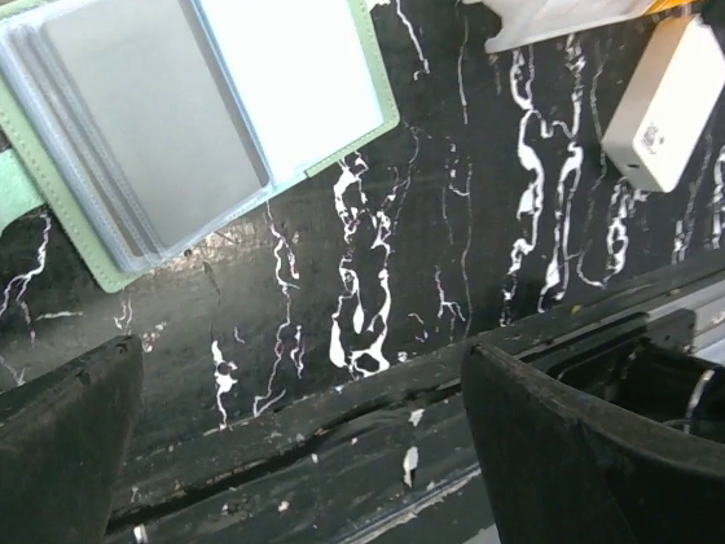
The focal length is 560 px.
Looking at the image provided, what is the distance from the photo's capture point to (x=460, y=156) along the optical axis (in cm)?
31.7

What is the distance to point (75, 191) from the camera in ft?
0.632

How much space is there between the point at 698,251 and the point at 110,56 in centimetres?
50.9

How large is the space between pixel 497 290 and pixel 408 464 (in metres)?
0.122

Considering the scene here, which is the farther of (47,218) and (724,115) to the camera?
(724,115)

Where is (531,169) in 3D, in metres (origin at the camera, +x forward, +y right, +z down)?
(0.356, 0.103, -0.063)

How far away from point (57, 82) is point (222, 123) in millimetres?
60

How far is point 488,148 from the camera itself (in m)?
0.330

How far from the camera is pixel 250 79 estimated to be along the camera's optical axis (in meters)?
0.225

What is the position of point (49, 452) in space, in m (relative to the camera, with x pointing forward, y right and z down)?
(0.091, -0.054, 0.031)

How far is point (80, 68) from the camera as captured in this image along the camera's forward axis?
18.1 centimetres

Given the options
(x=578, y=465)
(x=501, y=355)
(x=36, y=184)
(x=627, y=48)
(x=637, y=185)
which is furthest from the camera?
(x=637, y=185)

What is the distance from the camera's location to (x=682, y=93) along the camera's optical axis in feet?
1.317

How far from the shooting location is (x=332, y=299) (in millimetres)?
284

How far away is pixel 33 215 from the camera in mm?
193

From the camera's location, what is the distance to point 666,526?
6.8 centimetres

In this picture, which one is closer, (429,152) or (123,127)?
(123,127)

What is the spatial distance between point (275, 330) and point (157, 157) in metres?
0.102

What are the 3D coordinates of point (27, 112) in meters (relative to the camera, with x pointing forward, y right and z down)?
(0.180, -0.113, -0.054)

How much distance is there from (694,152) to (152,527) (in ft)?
1.572

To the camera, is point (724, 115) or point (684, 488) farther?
point (724, 115)

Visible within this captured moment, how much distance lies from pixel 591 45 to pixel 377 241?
198 mm

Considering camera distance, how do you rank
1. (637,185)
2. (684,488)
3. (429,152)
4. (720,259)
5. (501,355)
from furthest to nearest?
(720,259)
(637,185)
(429,152)
(501,355)
(684,488)
